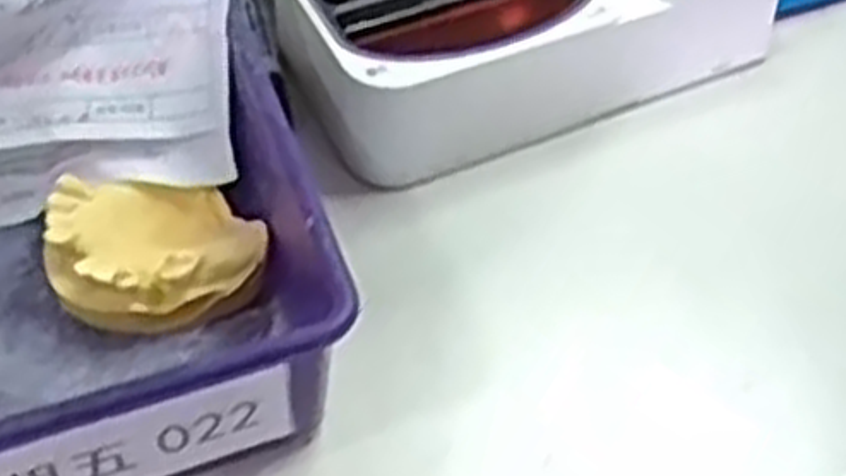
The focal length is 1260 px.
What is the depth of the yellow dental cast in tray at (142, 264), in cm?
42.8
